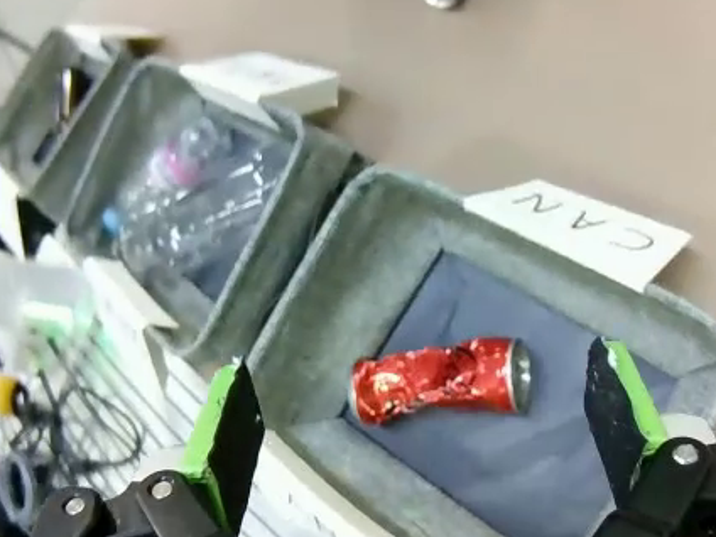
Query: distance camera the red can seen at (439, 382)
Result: That's 42.3 cm.
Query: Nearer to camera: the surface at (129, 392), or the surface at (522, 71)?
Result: It looks like the surface at (522, 71) is nearer.
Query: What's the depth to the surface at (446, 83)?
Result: 53.4 cm.
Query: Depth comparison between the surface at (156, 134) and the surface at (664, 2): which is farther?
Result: Farther: the surface at (156, 134)
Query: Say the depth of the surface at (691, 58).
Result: It's roughly 42.3 cm from the lens.
